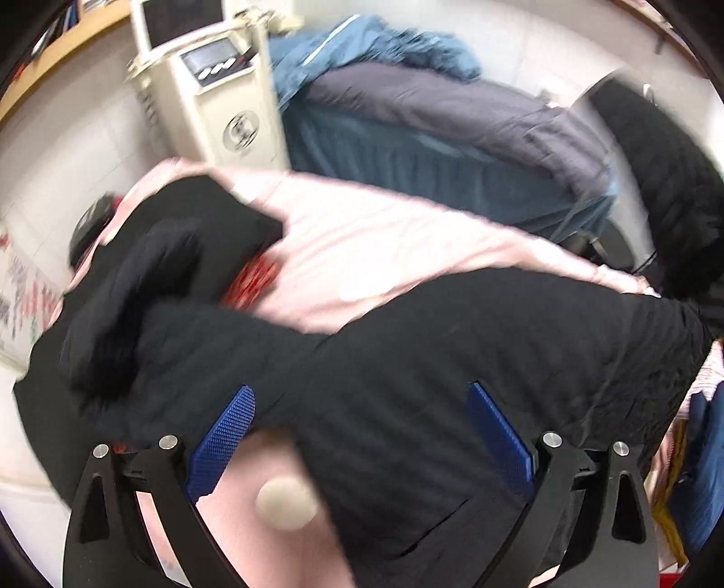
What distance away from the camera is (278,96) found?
848 mm

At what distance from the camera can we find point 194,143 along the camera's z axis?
0.664 meters

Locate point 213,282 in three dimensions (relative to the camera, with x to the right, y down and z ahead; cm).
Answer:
(-15.6, -2.3, 26.0)

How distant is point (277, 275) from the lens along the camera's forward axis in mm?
379

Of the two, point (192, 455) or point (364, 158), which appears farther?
point (364, 158)

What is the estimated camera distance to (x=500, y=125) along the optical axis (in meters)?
0.588

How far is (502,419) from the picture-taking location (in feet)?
0.260

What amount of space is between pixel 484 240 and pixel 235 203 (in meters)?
0.378

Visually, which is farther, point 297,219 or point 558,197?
point 558,197

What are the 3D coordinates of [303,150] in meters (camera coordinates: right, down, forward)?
(-0.295, -0.776, 1.230)

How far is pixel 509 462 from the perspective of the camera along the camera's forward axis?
70 millimetres

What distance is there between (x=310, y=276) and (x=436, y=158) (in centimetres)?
70.2

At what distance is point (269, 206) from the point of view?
44.4 centimetres

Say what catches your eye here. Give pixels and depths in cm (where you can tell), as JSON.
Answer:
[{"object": "cream heater", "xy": [212, 90], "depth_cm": 56.1}, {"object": "jacket", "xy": [407, 362]}, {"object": "pink sheet", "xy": [362, 244], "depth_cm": 41.0}]

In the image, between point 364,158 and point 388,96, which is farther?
point 364,158

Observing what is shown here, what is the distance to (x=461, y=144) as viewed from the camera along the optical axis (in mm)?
705

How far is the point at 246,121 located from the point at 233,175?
45.8 centimetres

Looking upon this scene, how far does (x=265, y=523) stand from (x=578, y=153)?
1011mm
